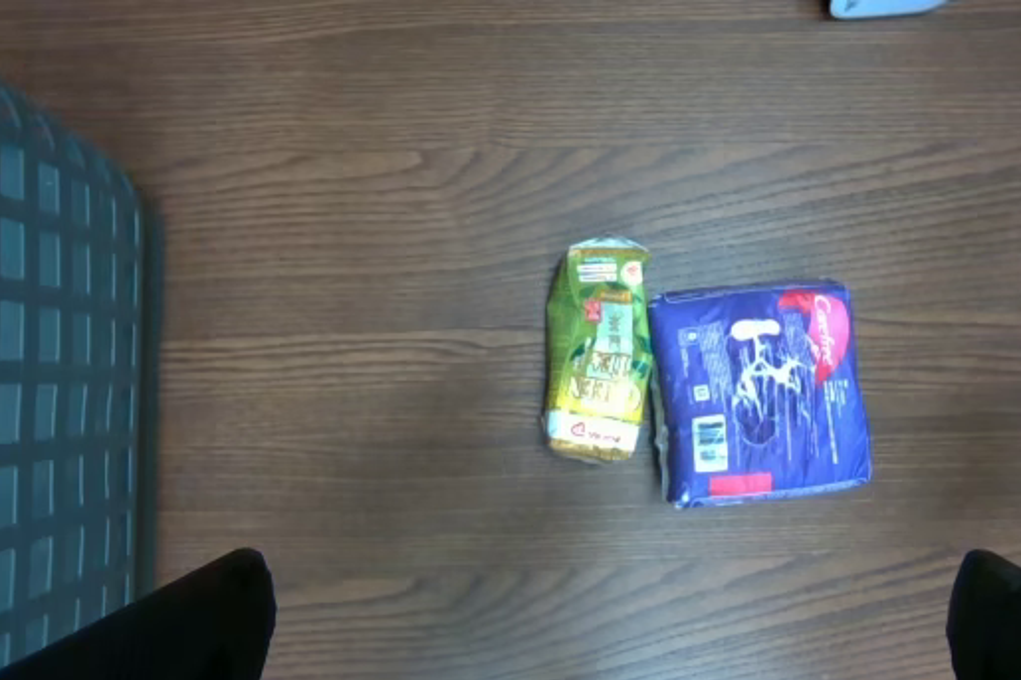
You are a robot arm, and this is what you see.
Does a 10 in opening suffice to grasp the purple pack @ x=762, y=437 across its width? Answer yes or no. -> Yes.
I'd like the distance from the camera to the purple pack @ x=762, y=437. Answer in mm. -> 377 mm.
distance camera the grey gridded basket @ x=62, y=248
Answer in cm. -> 32.8 cm.
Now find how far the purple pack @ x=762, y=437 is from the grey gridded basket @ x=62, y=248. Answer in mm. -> 389 mm.
